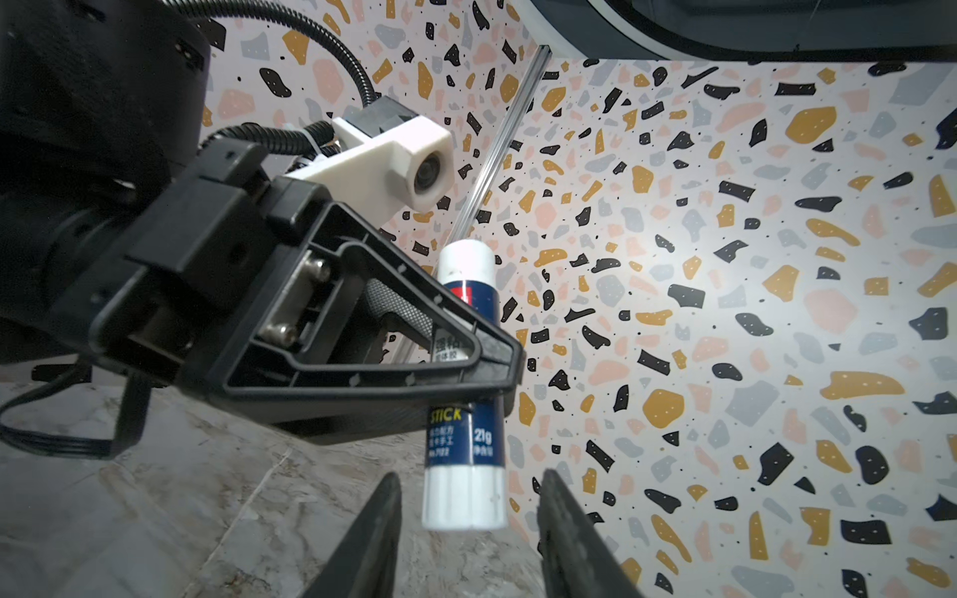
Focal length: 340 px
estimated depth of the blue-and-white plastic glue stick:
0.090 m
